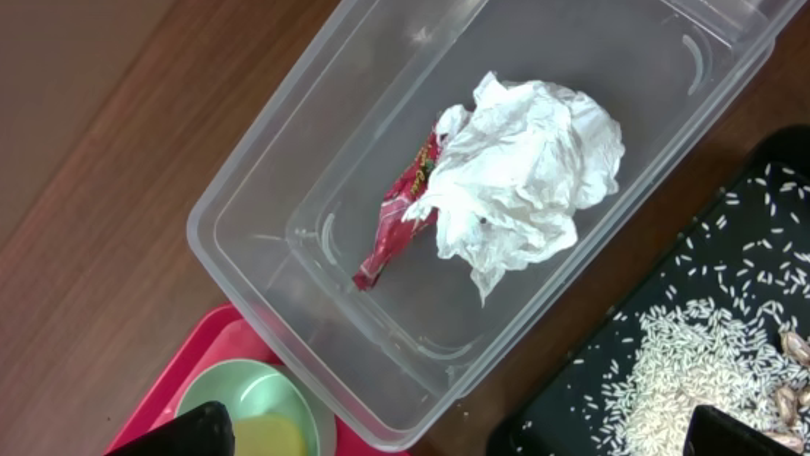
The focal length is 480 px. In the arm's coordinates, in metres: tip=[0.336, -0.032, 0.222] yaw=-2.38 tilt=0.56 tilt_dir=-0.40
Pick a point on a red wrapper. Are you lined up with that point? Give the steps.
Red wrapper: pixel (396, 233)
Spot straight below the gripper: (544, 332)
Gap right in the image: about -0.099 m
Gap up in the image: about 0.068 m
Image right, in the arm's axes = (cos(yaw), sin(yaw)) = (cos(-2.38), sin(-2.38)) = (-0.724, -0.690)
Image up, in the arm's axes = (-sin(yaw), cos(yaw)) = (0.690, -0.724)
Move = gap right * image right + gap up * image up = -0.099 * (-0.724, -0.690) + 0.068 * (0.690, -0.724) = (0.119, 0.019) m
New position = tip + move = (0.336, -0.032) + (0.119, 0.019) = (0.455, -0.013) m
Distance to move = sqrt(0.119^2 + 0.019^2) = 0.121 m
Lined up (within 0.02 m)? 0.121 >= 0.02, so no
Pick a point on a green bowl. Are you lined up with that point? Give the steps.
Green bowl: pixel (240, 383)
Spot straight below the gripper: (544, 332)
Gap right in the image: about -0.214 m
Gap up in the image: about -0.039 m
Image right, in the arm's axes = (cos(yaw), sin(yaw)) = (cos(-2.38), sin(-2.38)) = (-0.724, -0.690)
Image up, in the arm's axes = (-sin(yaw), cos(yaw)) = (0.690, -0.724)
Move = gap right * image right + gap up * image up = -0.214 * (-0.724, -0.690) + (-0.039) * (0.690, -0.724) = (0.128, 0.176) m
New position = tip + move = (0.336, -0.032) + (0.128, 0.176) = (0.464, 0.144) m
Distance to move = sqrt(0.128^2 + 0.176^2) = 0.218 m
Lined up (within 0.02 m)? 0.218 >= 0.02, so no
